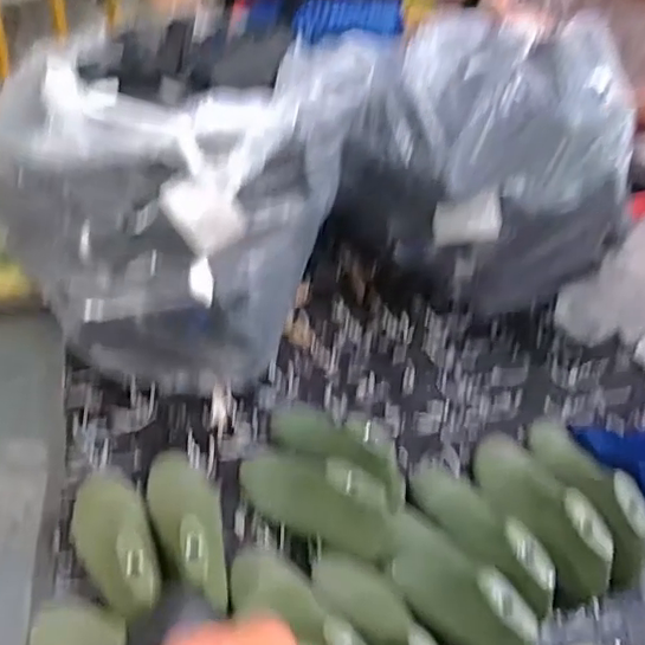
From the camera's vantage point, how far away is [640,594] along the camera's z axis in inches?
28.76

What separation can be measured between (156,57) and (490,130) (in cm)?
44.0

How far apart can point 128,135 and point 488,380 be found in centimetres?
55.5

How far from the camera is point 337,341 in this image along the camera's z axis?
997 mm

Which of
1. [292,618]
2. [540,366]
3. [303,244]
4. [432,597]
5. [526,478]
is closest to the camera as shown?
[292,618]

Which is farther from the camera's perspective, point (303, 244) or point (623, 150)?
point (623, 150)

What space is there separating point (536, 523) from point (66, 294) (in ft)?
1.885

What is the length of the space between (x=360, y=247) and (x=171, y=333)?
1.408ft

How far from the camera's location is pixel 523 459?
80.4 centimetres

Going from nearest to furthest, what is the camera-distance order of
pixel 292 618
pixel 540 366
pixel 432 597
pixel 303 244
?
1. pixel 292 618
2. pixel 432 597
3. pixel 303 244
4. pixel 540 366

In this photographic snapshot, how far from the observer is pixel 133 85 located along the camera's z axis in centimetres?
88.2

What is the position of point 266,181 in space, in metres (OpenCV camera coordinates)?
(-0.060, -0.151, 0.769)

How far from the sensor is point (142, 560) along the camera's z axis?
0.619 metres

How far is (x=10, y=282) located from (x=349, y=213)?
0.538 meters

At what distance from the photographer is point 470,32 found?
3.566 feet

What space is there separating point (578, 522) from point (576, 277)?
0.468 metres

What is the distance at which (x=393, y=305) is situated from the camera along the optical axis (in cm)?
108.3

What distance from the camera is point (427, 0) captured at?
135.7 centimetres

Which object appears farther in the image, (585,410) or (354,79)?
(585,410)

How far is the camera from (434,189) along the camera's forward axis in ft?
3.109

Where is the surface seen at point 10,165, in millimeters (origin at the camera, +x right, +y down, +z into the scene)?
(-354, -178, 793)

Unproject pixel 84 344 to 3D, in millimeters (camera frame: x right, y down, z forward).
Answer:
(-288, 27, 843)

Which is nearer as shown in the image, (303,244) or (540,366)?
(303,244)
